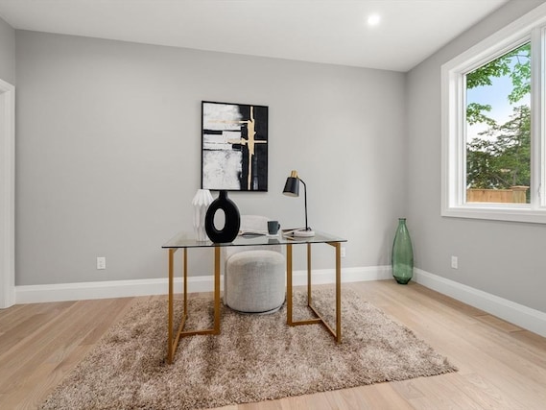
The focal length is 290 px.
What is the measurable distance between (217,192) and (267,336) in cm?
159

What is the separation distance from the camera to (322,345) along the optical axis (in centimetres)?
187

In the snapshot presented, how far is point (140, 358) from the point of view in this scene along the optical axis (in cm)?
175

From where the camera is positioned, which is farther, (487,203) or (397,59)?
(397,59)

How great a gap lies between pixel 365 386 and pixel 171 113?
284cm

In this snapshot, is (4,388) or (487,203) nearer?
(4,388)

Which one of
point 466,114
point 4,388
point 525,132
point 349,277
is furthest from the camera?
point 349,277

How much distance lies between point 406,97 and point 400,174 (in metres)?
0.94

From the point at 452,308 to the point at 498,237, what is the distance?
721mm

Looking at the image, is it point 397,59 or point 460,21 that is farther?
point 397,59

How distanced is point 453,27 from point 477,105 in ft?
2.44

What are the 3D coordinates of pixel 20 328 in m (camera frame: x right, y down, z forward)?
(-1.87, 0.92, 2.26)

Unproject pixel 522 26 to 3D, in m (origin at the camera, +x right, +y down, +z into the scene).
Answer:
(1.88, -1.34, 2.13)

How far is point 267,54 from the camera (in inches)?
124

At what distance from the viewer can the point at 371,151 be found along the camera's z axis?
136 inches

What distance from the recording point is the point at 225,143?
3080 mm

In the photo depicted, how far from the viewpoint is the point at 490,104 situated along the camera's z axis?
2.60 metres

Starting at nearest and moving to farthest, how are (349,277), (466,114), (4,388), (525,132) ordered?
(4,388), (525,132), (466,114), (349,277)

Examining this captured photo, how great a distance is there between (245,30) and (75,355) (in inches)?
111

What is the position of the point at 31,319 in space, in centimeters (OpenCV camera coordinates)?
(-194, 92, 244)

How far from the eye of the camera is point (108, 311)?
2.57 m

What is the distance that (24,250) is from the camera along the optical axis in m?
2.82

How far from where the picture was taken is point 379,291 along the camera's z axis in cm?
302
